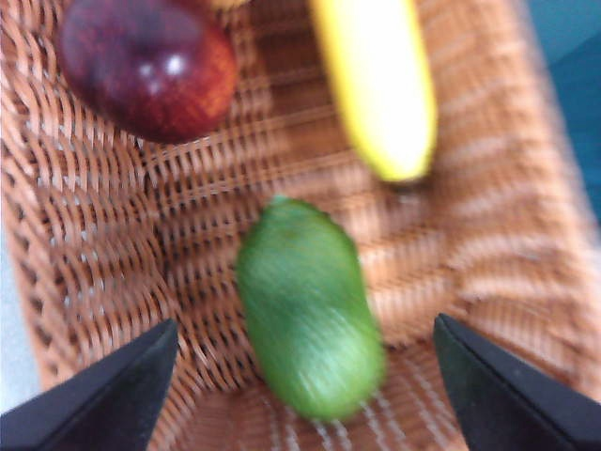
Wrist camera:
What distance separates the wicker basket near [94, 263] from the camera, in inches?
Its depth is about 6.4 in.
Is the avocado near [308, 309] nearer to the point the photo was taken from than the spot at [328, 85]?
Yes
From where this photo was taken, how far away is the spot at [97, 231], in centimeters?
Roughly 16.8 cm.
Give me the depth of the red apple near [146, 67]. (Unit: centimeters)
Somewhere near 14.7 cm.
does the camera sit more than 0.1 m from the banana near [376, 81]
Yes
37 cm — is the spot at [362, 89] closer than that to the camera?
Yes
